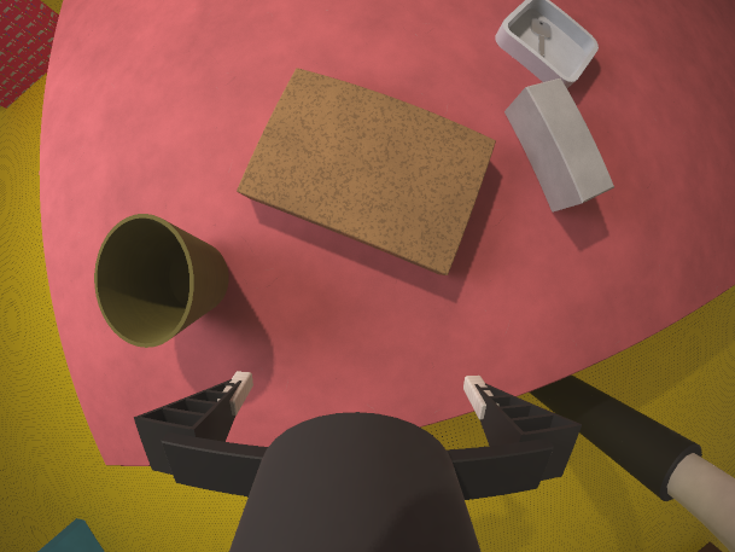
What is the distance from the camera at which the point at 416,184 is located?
250 mm

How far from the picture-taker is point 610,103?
0.28 meters

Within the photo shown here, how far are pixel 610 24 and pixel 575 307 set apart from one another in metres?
0.36

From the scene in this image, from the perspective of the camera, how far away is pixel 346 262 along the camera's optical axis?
0.28 m

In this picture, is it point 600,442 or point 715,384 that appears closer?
point 600,442

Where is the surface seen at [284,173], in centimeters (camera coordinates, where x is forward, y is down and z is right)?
(25.0, -7.8, -6.3)

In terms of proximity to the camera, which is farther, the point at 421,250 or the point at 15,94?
the point at 15,94

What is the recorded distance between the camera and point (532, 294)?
285 mm

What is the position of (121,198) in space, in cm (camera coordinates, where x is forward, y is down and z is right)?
(28.5, -7.9, -25.1)

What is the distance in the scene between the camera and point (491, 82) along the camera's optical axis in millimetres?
280

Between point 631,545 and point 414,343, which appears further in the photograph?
point 631,545

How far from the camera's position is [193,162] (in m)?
0.28

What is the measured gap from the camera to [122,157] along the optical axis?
0.28 m

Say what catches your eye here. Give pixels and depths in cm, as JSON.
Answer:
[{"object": "block", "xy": [558, 145], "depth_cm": 22.9}, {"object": "box", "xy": [369, 168], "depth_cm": 25.0}, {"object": "cup", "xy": [156, 279], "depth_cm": 26.5}, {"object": "tray", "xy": [556, 47], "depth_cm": 27.5}]

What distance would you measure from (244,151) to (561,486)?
4.256 ft

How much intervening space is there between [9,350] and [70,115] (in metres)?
1.46

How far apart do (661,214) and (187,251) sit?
0.45 meters

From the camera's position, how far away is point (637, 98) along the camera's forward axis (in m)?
0.28
